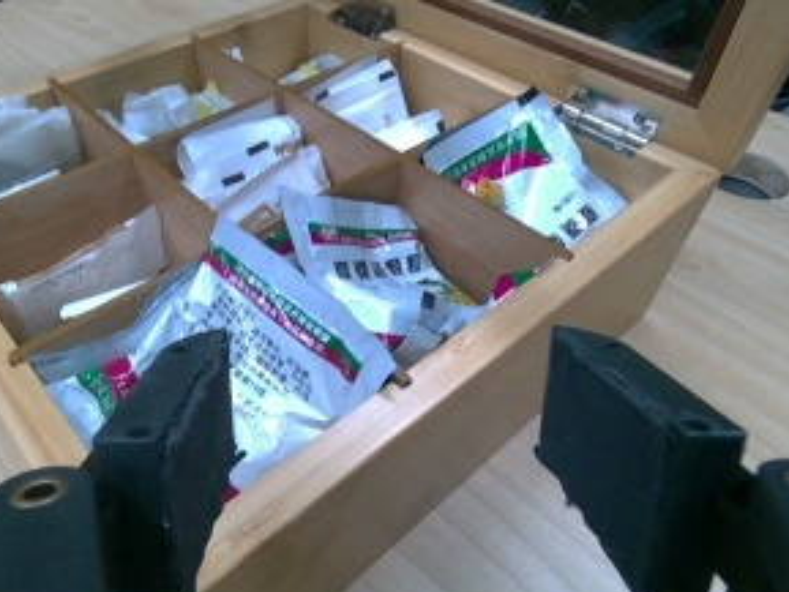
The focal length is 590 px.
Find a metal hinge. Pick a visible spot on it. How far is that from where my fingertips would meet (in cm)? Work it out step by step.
Where the fingertips would meet: pixel (386, 372), depth ≈ 11.2 cm
Metal hinge: pixel (599, 115), depth ≈ 23.0 cm
Ahead = object depth − fingertip depth = 23.0 − 11.2 = 11.8 cm
Right of the fingertips ≈ 9.3 cm
Down from the fingertips ≈ -9.1 cm
Total distance = √(ahead² + right² + down²) = √(11.8² + 9.3² + (-9.1)²) = 17.6 cm
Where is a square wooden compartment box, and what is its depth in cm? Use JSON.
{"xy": [307, 527], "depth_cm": 13.2}
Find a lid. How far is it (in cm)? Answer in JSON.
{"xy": [708, 88], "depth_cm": 20.6}
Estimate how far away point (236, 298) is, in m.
0.17
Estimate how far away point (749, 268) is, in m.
0.28
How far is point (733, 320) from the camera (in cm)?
26.0
